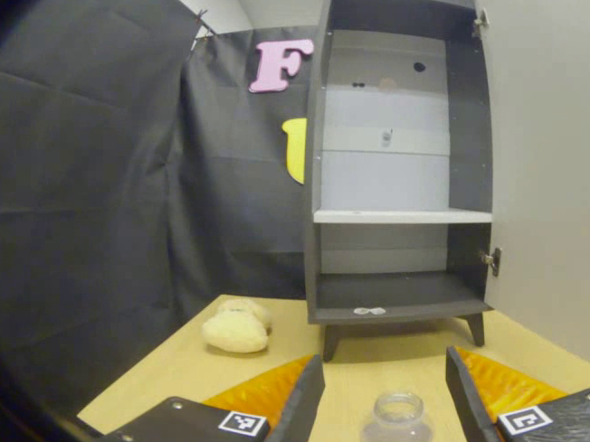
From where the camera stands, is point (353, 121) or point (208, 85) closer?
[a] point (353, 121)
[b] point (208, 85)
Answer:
a
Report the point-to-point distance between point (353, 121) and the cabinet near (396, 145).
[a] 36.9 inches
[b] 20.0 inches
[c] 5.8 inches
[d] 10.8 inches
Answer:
c
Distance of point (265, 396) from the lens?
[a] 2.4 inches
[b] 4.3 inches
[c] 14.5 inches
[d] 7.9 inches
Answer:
b
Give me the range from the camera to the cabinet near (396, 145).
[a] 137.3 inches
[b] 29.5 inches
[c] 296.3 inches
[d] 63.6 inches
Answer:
b
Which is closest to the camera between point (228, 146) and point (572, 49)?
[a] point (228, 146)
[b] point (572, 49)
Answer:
b
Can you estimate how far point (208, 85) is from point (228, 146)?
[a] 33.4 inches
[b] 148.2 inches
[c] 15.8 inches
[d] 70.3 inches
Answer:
c
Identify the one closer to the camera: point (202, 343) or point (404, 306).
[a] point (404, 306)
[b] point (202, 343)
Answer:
a
